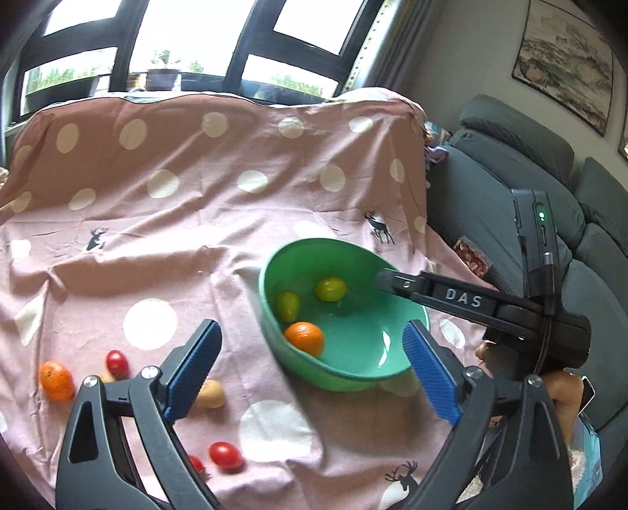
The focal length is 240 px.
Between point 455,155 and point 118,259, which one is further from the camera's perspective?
point 455,155

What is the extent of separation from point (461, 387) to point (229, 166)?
54.8 cm

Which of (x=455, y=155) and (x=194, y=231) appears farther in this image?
(x=455, y=155)

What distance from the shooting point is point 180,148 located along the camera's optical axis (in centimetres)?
42.9

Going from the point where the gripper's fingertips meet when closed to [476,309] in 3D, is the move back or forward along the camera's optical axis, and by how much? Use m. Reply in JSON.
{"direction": "back", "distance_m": 0.019}

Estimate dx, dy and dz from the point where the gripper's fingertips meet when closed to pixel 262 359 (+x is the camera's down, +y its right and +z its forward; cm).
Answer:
(6.7, -5.2, 9.0)

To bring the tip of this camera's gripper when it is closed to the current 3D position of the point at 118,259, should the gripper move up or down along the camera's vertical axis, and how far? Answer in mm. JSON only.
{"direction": "up", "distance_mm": 31}

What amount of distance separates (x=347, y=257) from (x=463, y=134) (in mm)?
937

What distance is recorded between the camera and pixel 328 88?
49.10 inches

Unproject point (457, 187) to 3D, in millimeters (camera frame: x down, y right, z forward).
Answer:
(-235, 487, 694)

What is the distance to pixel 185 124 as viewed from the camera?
0.432m

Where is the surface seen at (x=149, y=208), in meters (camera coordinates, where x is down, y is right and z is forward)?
(-0.088, -0.304, 0.361)

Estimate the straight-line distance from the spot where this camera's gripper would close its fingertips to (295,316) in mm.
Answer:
161

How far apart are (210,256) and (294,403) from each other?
0.216 metres

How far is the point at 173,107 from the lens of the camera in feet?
1.336

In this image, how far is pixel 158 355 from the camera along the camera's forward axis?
0.670ft

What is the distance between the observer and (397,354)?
27.7 centimetres

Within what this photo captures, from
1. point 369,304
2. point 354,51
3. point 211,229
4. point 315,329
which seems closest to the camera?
point 315,329

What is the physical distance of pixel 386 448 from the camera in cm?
19.2

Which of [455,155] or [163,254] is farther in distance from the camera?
[455,155]

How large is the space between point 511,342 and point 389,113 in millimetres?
686

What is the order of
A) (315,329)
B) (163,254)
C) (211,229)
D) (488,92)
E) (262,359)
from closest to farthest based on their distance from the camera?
1. (262,359)
2. (315,329)
3. (163,254)
4. (211,229)
5. (488,92)

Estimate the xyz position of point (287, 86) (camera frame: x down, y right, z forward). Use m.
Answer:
(-0.982, -0.159, 1.136)

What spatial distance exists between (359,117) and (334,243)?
0.477 meters

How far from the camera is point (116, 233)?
0.298 m

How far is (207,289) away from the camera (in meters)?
0.283

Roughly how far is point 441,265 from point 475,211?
23.7 centimetres
